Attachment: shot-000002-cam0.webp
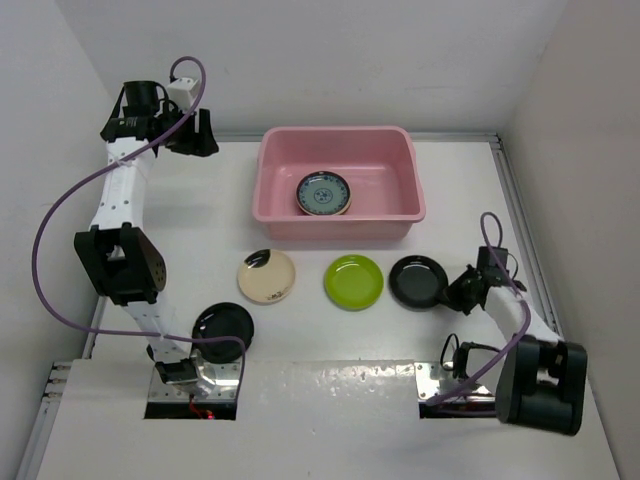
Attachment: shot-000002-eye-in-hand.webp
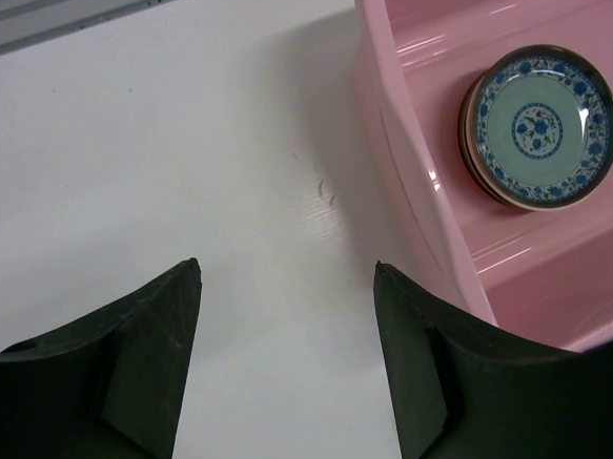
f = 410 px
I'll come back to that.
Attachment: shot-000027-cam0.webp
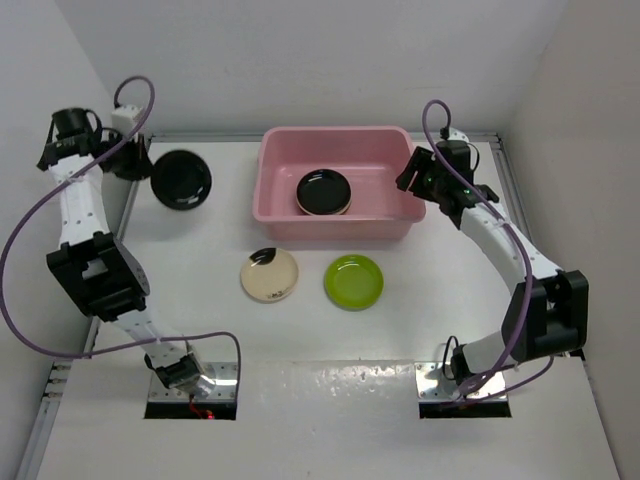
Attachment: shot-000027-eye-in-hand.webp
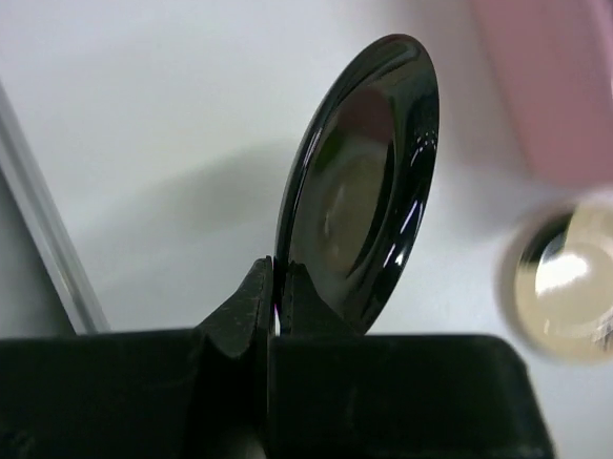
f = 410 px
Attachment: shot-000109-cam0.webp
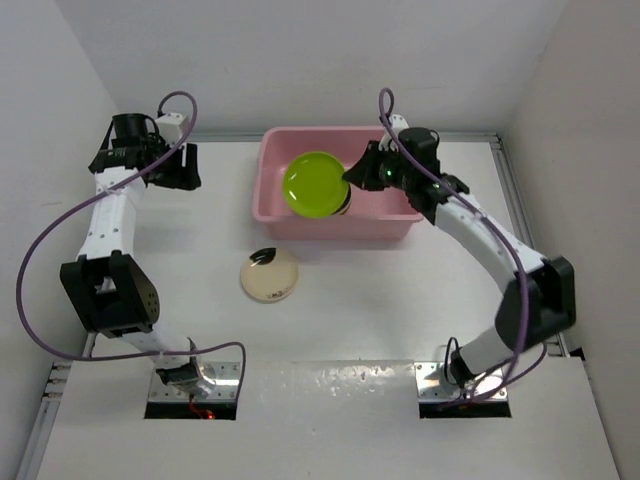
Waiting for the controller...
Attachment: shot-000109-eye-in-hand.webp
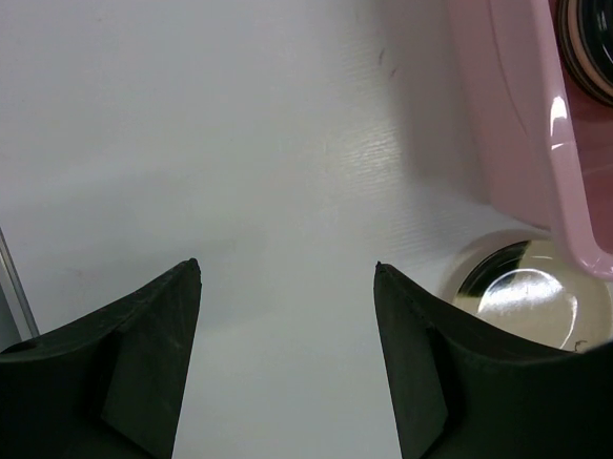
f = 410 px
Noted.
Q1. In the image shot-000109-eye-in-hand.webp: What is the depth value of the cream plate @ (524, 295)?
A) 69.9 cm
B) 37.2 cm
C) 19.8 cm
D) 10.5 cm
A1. B)

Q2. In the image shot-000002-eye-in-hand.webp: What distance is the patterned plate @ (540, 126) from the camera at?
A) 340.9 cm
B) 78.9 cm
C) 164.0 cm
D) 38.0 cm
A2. D)

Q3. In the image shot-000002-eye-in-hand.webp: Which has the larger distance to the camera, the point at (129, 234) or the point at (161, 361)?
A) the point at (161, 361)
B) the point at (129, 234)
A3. B)

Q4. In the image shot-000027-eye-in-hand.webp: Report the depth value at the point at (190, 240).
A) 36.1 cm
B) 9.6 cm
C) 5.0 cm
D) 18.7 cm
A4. A)

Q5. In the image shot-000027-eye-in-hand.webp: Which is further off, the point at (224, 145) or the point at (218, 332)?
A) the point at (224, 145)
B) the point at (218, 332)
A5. A)

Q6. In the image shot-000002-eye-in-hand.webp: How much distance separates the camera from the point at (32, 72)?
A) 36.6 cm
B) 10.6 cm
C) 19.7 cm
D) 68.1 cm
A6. A)

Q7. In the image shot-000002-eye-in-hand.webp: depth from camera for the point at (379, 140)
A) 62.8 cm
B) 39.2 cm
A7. B)

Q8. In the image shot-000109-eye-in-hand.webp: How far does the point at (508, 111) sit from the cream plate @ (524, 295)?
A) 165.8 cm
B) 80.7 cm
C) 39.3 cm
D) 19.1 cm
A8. D)

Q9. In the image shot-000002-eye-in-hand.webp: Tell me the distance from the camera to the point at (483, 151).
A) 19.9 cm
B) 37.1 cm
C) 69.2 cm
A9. B)

